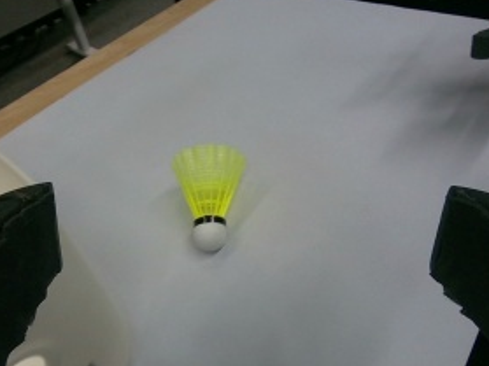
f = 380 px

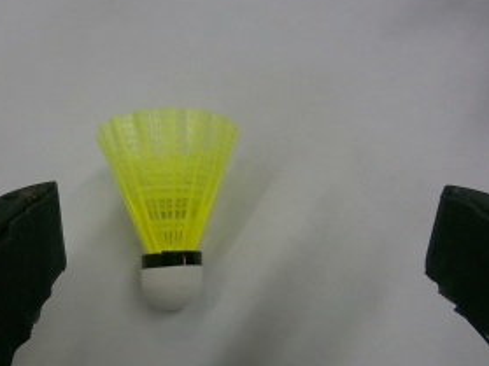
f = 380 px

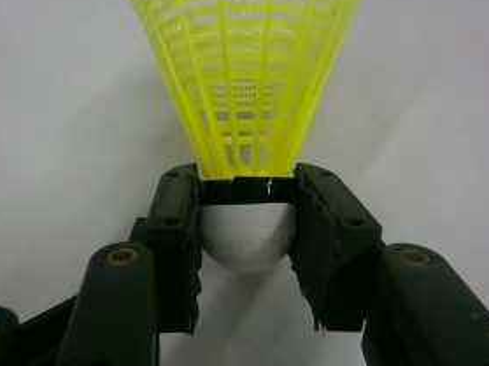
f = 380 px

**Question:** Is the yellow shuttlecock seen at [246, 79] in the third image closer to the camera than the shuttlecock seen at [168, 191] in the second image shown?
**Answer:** yep

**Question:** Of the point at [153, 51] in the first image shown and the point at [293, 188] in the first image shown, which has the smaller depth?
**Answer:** the point at [293, 188] in the first image shown

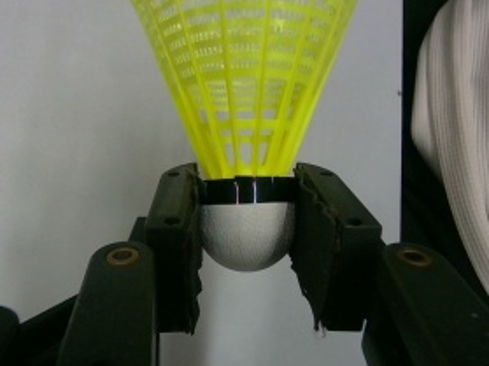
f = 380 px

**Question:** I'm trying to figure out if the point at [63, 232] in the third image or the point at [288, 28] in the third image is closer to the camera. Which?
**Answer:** the point at [288, 28] in the third image

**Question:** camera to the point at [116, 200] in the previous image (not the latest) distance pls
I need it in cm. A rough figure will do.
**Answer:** about 13cm

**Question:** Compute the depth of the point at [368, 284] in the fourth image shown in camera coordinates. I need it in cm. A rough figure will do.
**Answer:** about 8cm

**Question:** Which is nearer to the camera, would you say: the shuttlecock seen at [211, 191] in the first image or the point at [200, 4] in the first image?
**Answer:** the shuttlecock seen at [211, 191] in the first image

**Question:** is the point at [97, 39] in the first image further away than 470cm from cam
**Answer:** nope

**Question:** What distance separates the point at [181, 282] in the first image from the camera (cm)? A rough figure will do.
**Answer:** about 29cm

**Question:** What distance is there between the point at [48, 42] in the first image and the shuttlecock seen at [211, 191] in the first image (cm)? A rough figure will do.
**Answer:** about 214cm

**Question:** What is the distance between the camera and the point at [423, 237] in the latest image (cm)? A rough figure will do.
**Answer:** about 25cm

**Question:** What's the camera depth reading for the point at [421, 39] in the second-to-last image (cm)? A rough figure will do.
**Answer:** about 15cm

